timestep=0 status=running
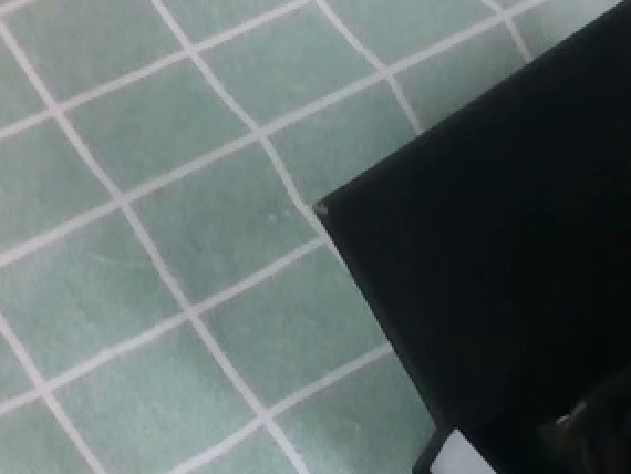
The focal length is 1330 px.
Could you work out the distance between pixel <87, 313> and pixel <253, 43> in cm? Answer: 11 cm
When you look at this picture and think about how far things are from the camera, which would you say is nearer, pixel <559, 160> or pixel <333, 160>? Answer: pixel <559, 160>
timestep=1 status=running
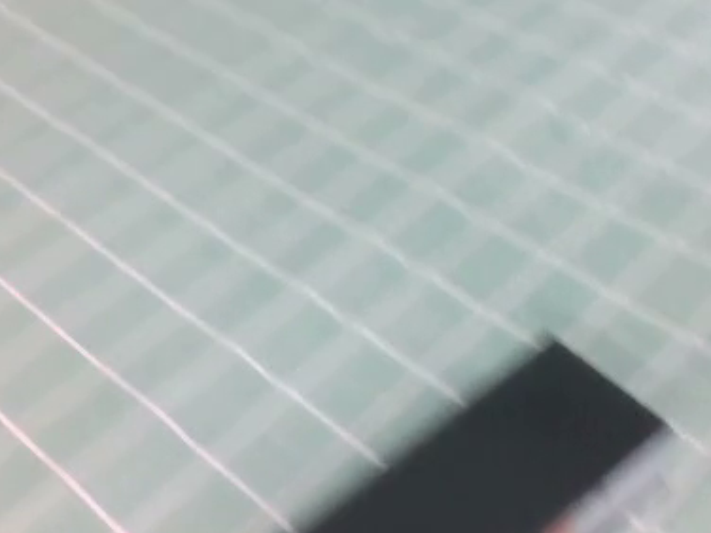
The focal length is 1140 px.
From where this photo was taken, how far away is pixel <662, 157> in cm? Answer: 59 cm
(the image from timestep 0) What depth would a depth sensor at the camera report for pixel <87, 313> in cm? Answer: 38 cm
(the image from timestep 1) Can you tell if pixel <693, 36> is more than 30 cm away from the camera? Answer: yes
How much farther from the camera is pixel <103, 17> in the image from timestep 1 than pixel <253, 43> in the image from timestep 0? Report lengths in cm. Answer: 31 cm
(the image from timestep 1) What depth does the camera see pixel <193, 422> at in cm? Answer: 52 cm
